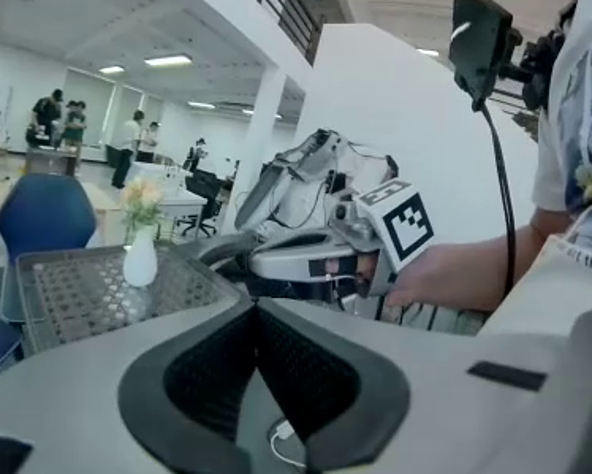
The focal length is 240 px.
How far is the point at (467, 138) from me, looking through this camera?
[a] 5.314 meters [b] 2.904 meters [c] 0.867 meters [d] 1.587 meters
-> b
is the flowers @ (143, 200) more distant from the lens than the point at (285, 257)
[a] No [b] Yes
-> b
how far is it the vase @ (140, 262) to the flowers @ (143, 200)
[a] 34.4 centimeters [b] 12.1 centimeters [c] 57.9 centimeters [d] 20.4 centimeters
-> d
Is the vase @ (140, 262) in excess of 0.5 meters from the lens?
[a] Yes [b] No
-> a
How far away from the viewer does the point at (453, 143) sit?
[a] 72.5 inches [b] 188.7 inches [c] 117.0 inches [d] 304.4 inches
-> c
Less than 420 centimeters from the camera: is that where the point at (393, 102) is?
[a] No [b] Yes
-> b
